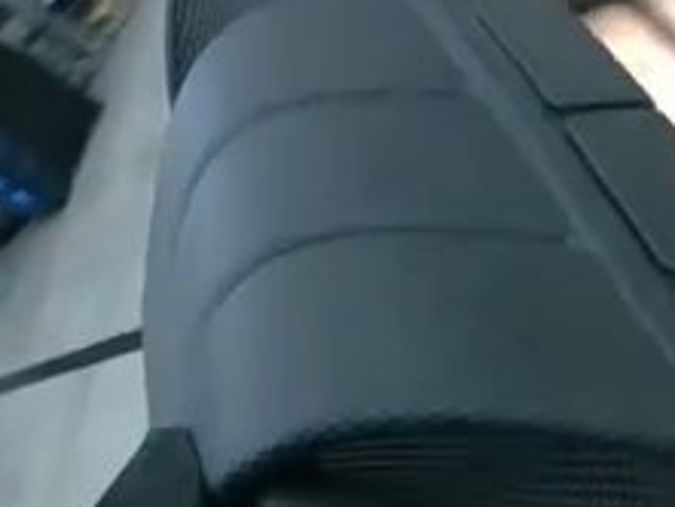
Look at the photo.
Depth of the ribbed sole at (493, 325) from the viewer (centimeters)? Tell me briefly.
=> The distance between the lens and the ribbed sole at (493, 325) is 10.5 cm.
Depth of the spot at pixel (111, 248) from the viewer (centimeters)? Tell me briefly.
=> The distance between the lens and the spot at pixel (111, 248) is 297.4 cm.
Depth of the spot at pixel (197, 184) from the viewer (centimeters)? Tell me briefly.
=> The distance between the lens and the spot at pixel (197, 184) is 12.6 cm.
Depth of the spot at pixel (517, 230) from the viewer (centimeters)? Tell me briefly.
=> The distance between the lens and the spot at pixel (517, 230) is 11.4 cm.
